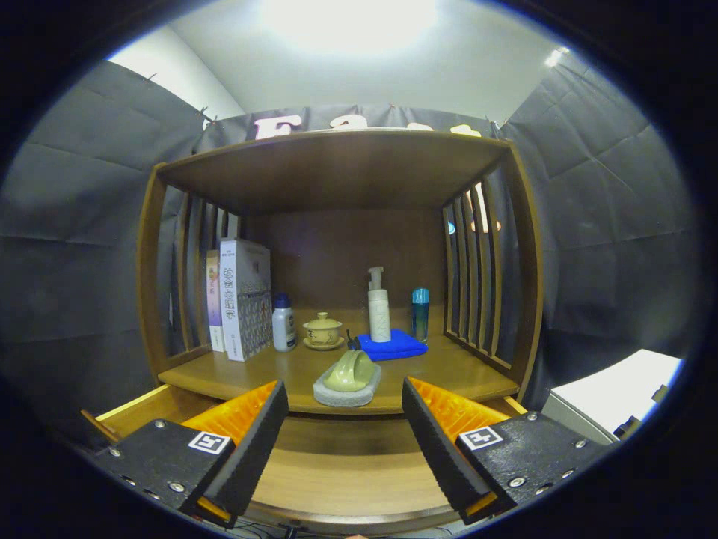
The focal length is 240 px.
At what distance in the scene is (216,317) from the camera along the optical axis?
41.8 centimetres

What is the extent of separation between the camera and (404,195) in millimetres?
509

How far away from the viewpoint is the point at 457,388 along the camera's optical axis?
0.895 feet

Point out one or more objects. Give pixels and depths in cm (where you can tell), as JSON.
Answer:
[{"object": "cloth", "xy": [395, 346], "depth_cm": 44.0}, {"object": "yellow-green ceramic cup", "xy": [351, 370], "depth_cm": 26.7}, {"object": "pulled-open wooden drawer", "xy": [333, 464]}, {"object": "countertop", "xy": [453, 370], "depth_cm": 33.7}]

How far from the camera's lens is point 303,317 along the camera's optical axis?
0.590 metres

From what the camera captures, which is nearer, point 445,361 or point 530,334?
point 530,334

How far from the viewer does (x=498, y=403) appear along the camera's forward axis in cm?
24.4

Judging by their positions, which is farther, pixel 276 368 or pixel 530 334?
pixel 276 368

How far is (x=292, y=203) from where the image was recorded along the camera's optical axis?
528 millimetres

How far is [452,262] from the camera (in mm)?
562

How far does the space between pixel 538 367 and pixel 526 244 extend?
0.962m

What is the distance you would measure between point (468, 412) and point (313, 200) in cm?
52.3

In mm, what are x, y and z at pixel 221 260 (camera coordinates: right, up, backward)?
(-242, 20, -383)

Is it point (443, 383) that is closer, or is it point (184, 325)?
point (443, 383)

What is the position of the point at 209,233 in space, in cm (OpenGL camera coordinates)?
(-30.9, 8.9, -43.7)

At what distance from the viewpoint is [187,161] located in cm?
27.1

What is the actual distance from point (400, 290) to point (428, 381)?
31.5 centimetres

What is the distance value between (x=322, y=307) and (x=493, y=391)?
44.6 cm
